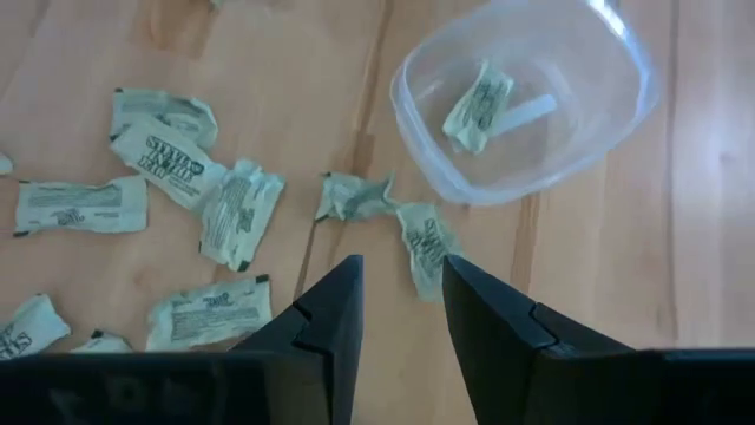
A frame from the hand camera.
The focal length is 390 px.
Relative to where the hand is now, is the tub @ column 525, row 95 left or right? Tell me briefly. From what I can see, right.
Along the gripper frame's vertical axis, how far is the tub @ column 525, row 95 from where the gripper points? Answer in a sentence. Offset is 3.9cm up.
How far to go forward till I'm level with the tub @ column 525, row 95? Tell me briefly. Around 16.6cm forward.
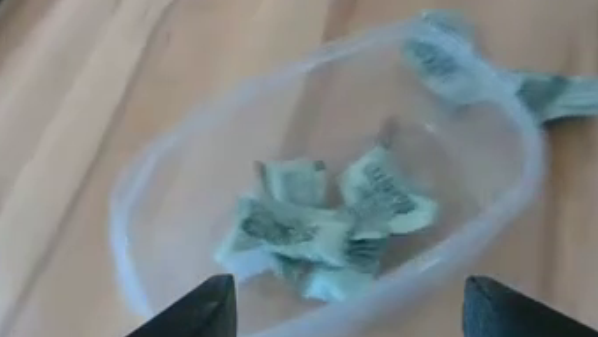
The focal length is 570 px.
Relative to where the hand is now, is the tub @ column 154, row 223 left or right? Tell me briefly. From what I can see, left.
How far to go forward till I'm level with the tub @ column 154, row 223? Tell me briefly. Around 14.0cm forward.
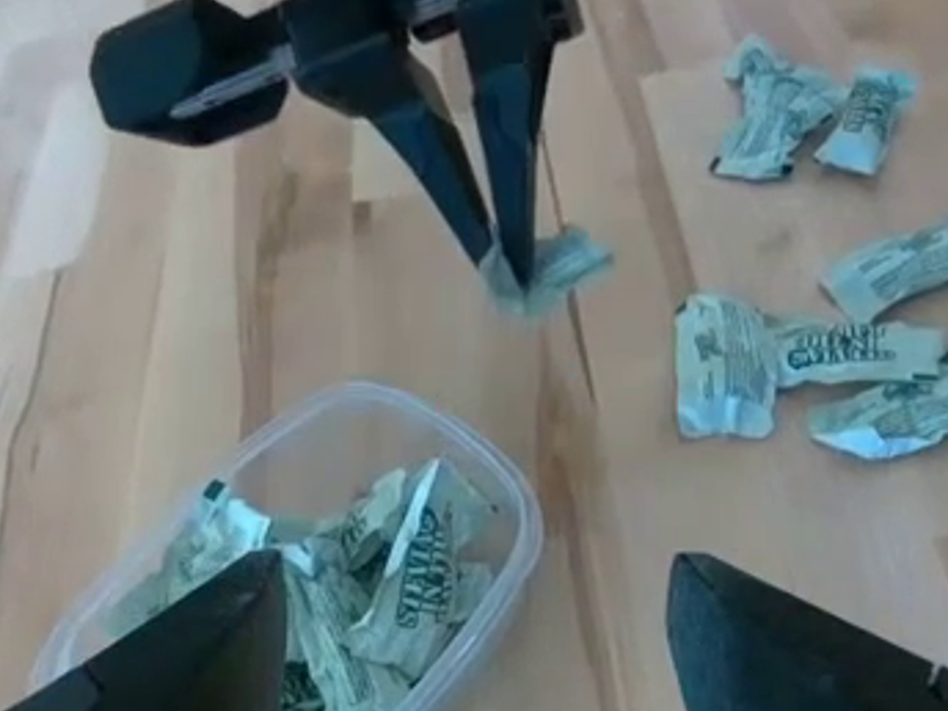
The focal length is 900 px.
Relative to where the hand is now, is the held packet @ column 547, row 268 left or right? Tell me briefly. From what I can see, right.
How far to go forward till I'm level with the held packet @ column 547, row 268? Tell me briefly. Around 15.8cm forward.
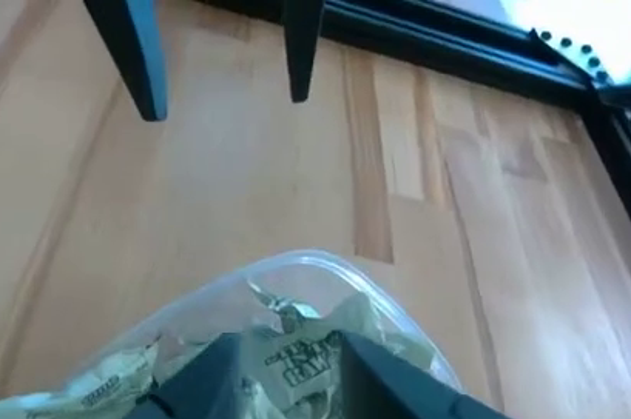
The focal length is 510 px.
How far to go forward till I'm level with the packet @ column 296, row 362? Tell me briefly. Around 4.4cm forward.
